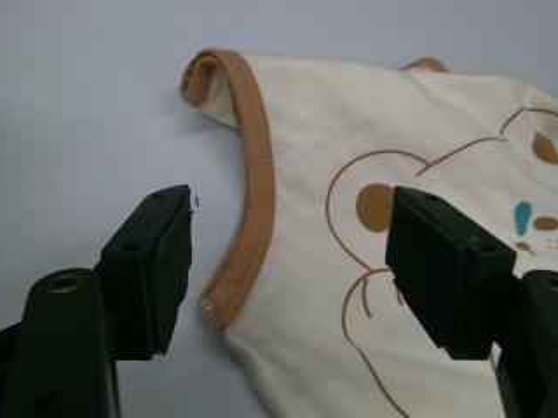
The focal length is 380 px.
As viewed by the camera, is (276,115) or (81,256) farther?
(276,115)

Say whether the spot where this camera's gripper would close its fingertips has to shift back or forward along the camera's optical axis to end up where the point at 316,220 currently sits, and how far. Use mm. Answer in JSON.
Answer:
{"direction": "forward", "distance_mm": 54}

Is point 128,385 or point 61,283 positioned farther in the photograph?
point 128,385

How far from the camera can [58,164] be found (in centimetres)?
15.6

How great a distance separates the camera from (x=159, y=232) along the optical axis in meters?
0.08

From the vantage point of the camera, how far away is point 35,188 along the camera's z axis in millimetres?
148

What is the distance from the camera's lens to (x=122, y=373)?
121 mm

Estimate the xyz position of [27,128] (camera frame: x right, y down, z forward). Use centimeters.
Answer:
(-11.1, -3.6, 16.2)

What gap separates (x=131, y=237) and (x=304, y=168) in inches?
4.40

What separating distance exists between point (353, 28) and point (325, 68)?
0.270ft

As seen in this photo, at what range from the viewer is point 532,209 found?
0.632ft

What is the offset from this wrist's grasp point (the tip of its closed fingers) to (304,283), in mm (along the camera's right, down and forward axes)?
(4, 27, 38)

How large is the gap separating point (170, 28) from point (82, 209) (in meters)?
0.12

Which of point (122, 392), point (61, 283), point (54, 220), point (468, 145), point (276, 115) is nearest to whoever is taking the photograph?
point (61, 283)

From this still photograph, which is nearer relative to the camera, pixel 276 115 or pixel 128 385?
pixel 128 385

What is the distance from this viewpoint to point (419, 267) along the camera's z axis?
0.300ft

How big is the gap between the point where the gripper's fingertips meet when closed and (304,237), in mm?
50

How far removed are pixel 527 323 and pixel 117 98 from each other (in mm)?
181

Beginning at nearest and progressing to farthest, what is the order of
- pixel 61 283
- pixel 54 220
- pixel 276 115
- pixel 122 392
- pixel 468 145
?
pixel 61 283 < pixel 122 392 < pixel 54 220 < pixel 276 115 < pixel 468 145

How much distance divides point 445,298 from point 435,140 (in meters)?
0.13

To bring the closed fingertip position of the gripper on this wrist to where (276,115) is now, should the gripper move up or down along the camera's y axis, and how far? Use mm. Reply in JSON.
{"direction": "up", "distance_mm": 45}

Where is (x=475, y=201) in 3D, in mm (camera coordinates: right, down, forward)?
(96, -4, 189)

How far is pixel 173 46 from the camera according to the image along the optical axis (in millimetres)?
206

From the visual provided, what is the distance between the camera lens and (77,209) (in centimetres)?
14.7

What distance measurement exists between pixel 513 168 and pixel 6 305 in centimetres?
23.9

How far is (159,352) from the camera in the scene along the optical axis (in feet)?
0.25

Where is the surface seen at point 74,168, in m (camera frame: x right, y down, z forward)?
(-0.087, -0.017, 0.156)
